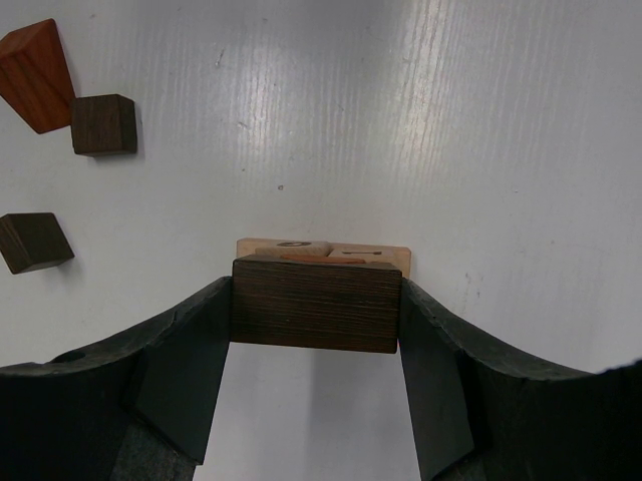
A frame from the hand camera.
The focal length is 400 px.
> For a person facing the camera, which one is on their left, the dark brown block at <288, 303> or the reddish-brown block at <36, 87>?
The dark brown block.
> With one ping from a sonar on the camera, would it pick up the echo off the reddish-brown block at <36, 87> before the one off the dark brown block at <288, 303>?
No.
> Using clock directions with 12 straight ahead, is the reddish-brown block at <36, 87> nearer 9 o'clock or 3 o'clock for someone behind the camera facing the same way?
9 o'clock.
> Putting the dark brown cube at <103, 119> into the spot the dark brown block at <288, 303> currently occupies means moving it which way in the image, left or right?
Right.
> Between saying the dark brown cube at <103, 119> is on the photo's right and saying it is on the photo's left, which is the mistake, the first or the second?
The first.
